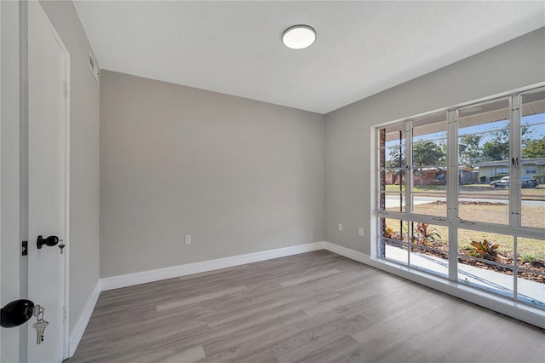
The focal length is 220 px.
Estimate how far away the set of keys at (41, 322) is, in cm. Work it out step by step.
Edge pixels: (42, 306), (39, 344)
Real span ≈ 13.1 cm
Span in pixels = sqrt((42 - 39)^2 + (344 - 306)^2) = 38 px
Depth = focal length * real span / span in pixels = 220 * 13.1 / 38 = 75.8 cm
